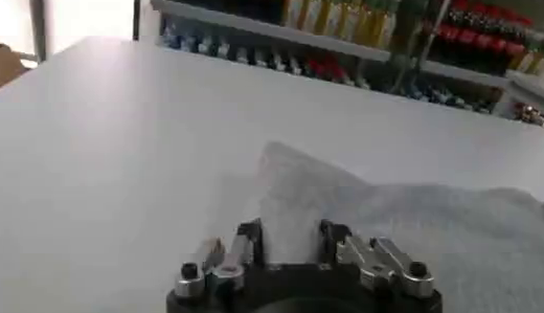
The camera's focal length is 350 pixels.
the spot at (x=139, y=66)/the spot at (x=425, y=74) farther from lens: The spot at (x=425, y=74)
range to the spot at (x=389, y=14): 1.25 meters
distant one of the spot at (x=10, y=48), the spot at (x=490, y=75): The spot at (x=10, y=48)
the spot at (x=333, y=0) camera distance: 1.22 meters
direct distance the spot at (x=490, y=75)–the spot at (x=425, y=74): 0.29 meters
distance the spot at (x=139, y=66) to the spot at (x=389, y=14): 1.10 meters
